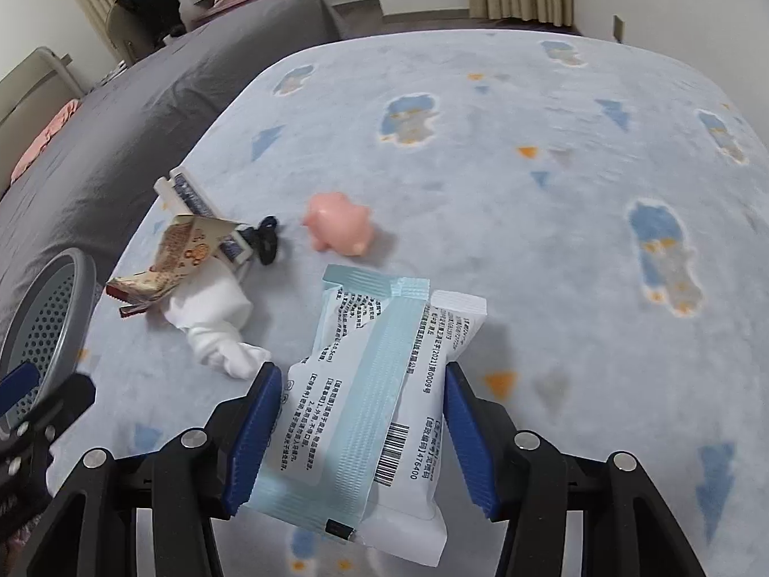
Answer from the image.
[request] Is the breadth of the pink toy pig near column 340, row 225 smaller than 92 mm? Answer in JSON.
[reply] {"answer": true}
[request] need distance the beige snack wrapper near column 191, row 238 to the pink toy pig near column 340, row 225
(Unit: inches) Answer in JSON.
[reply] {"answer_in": 3.6}
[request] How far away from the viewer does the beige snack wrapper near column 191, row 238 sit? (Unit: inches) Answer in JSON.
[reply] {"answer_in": 7.6}
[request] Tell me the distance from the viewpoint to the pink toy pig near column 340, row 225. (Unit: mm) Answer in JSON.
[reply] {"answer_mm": 199}
